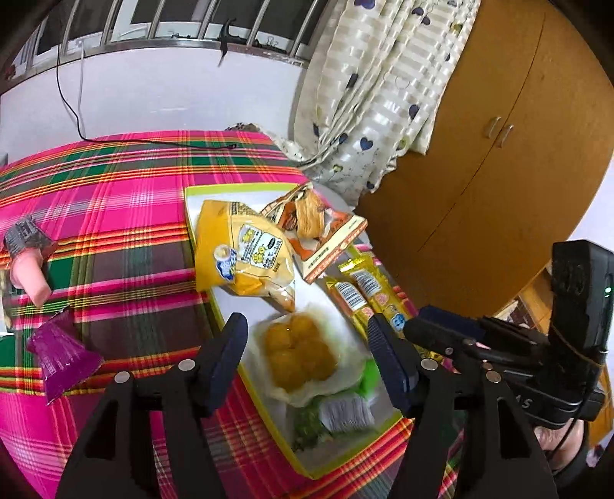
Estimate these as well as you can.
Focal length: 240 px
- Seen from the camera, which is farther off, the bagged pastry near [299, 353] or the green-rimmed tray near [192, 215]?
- The green-rimmed tray
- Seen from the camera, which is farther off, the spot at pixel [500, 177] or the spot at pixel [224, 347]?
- The spot at pixel [500, 177]
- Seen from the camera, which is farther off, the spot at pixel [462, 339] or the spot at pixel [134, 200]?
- The spot at pixel [134, 200]
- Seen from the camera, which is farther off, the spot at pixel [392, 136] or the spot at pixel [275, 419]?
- The spot at pixel [392, 136]
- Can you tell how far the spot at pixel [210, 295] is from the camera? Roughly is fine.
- 16 cm
